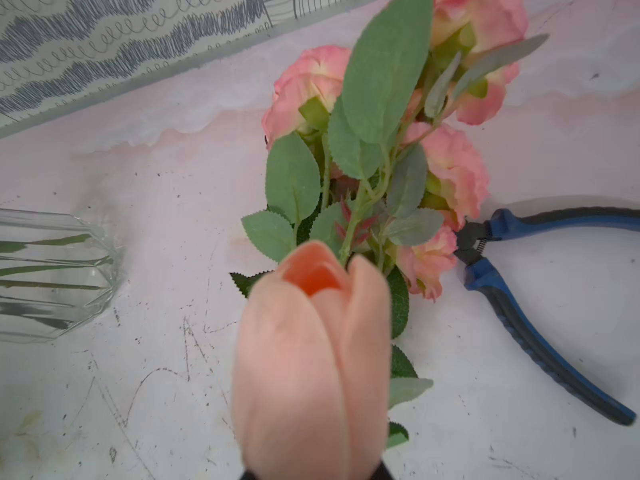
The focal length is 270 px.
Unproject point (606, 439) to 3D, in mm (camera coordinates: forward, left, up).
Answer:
(170, -171, -111)

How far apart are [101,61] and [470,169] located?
42.9 cm

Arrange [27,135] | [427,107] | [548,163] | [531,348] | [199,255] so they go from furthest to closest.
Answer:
[27,135] > [199,255] > [548,163] > [531,348] > [427,107]

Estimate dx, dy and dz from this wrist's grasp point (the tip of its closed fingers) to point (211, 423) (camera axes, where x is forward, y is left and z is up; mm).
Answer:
(124, 86, -91)

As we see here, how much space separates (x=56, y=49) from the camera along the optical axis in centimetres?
29.7

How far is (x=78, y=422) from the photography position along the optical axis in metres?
0.245

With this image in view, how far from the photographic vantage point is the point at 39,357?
0.270 metres

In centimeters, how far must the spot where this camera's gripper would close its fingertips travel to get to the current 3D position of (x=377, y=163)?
9.4

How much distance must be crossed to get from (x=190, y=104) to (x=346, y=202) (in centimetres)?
25.0

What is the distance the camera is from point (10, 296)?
19.4 cm

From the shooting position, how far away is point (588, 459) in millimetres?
170

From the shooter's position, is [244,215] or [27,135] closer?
[244,215]

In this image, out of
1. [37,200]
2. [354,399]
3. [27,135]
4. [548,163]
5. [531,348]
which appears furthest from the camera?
[27,135]

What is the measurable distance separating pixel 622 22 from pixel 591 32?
0.069 feet

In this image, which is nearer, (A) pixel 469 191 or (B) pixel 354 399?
(B) pixel 354 399

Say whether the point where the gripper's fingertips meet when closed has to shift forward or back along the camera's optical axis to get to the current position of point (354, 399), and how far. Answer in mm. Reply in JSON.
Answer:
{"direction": "back", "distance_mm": 25}

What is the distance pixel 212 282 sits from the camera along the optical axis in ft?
0.806

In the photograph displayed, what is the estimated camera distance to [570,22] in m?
0.224

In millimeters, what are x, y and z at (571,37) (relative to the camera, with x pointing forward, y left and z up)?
(222, -203, 153)

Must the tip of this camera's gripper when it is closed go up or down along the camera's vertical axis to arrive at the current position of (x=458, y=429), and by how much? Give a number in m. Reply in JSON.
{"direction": "down", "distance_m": 0.069}

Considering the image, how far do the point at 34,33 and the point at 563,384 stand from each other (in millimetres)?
557

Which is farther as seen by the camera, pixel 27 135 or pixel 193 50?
pixel 27 135

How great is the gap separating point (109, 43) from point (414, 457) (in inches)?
19.05

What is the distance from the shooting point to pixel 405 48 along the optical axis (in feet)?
0.325

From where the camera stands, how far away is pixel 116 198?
29.2cm

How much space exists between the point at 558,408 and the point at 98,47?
0.531 metres

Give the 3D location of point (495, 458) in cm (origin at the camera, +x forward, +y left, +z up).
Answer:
(17.9, -11.2, -13.0)
